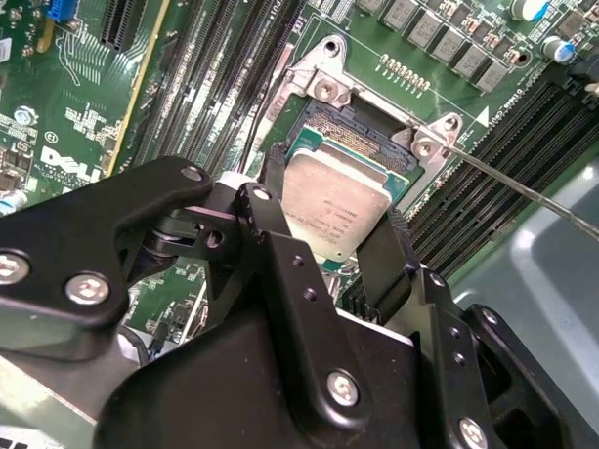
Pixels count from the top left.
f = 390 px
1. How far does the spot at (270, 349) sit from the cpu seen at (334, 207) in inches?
3.3 in
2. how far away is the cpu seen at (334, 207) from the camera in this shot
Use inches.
5.9 in
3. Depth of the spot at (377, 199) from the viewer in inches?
5.8 in
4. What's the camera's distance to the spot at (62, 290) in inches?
2.4 in
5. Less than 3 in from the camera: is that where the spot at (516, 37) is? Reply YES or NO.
NO
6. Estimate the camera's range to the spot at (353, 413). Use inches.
2.4 in
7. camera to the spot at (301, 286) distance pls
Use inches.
3.2 in
